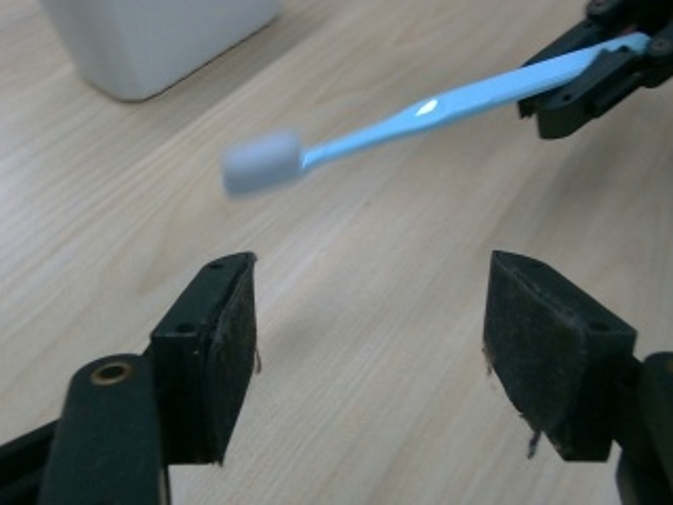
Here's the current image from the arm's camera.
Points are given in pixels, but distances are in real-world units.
What's the distance between the spot at pixel <45, 177> and the spot at pixel <169, 215>? Tell me briefly.
About 75 mm apart.
distance from camera to the spot at pixel <169, 215>? Tell me briefly.
235 mm, roughly.
Is the spot at pixel <303, 436> nearer to the camera than the spot at pixel <139, 287>, or the other way round? Tell me briefly.
Going with the spot at pixel <303, 436>.
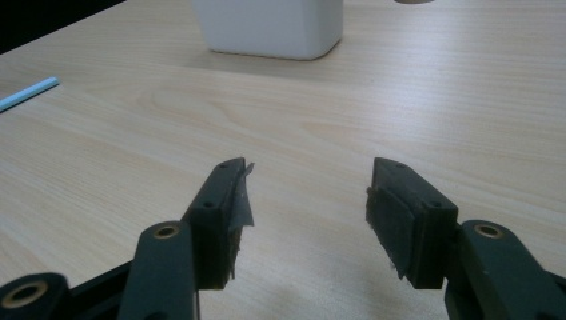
What's the distance between the spot at pixel <511, 79> and the spot at pixel <95, 59>? Tell me briefly.
About 427 mm apart.
distance from camera to the spot at pixel <95, 59>? Tell me briefly.
358 mm, roughly.
Is the spot at pixel <511, 79> nearer to the camera than the spot at pixel <322, 174>, or the other way round? Tell me briefly.
Going with the spot at pixel <322, 174>.
